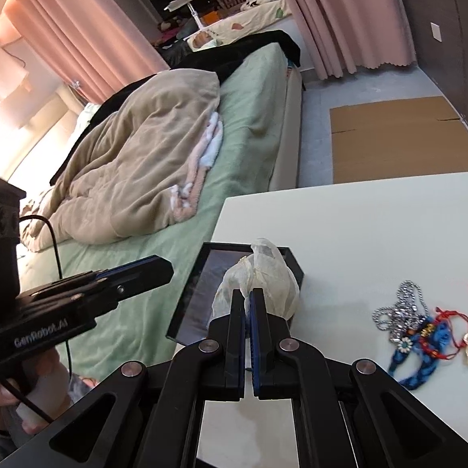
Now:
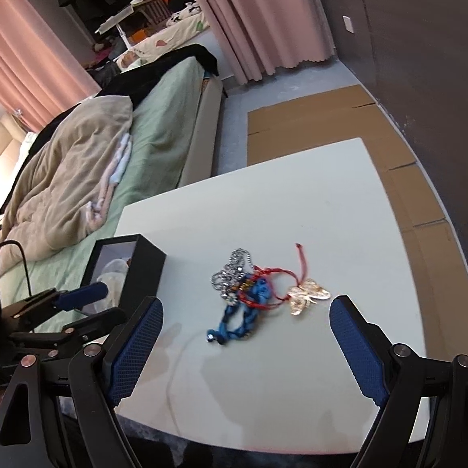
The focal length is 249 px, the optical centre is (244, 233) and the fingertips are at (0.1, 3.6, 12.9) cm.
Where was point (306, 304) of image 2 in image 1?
out of view
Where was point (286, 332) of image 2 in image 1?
[459, 384]
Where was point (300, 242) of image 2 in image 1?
out of view
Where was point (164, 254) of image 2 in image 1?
[302, 272]
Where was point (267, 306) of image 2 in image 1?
[447, 356]
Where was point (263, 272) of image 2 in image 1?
[443, 315]
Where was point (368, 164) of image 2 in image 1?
out of view
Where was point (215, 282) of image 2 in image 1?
[379, 320]
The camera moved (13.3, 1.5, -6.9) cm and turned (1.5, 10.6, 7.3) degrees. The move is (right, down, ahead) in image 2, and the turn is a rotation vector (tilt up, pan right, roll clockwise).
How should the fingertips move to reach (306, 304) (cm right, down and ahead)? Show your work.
Match in image 1: out of view, so can't triangulate
Estimated depth ~ 22.7 cm
Right of the camera ~ 6.0 cm
Down from the camera ~ 6.9 cm
Offset = (right, down, depth) - fingertips = (6.0, 6.9, 22.7) - (0.1, 3.6, 12.9) = (5.9, 3.3, 9.8) cm
Is that point where the fingertips would close? no
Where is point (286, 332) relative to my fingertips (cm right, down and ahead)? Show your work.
Match in image 1: (459, 384)
Lens distortion: too large to triangulate
Estimated depth ~ 22.2 cm
Right of the camera ~ 4.0 cm
Down from the camera ~ 9.5 cm
Offset = (right, down, depth) - fingertips = (4.0, 9.5, 22.2) - (0.1, 3.6, 12.9) = (3.9, 5.9, 9.3) cm
Is that point where the fingertips would close? no
